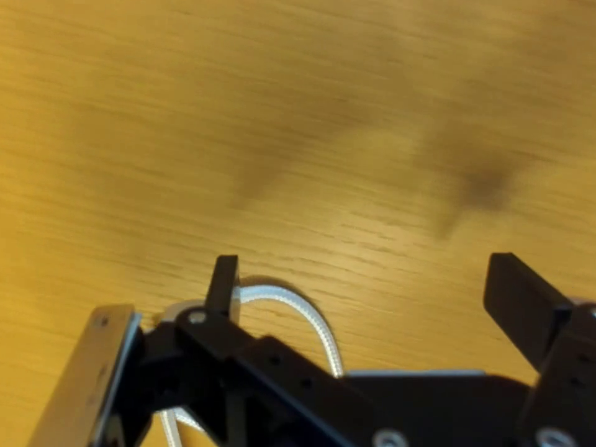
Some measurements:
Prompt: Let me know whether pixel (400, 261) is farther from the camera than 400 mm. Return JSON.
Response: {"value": false}

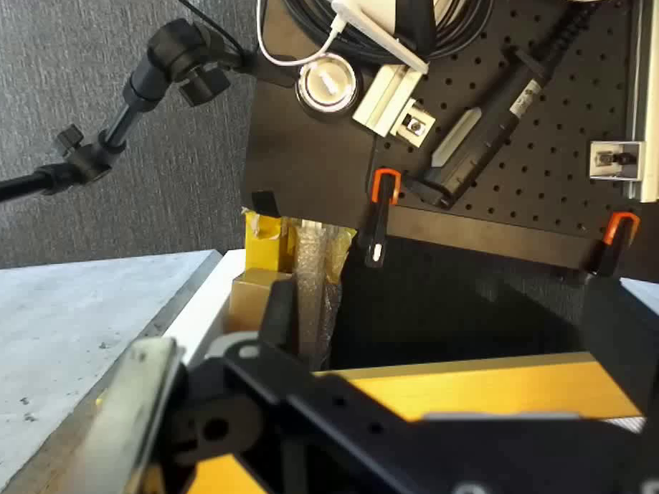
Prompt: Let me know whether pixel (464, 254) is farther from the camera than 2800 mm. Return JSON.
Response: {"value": false}

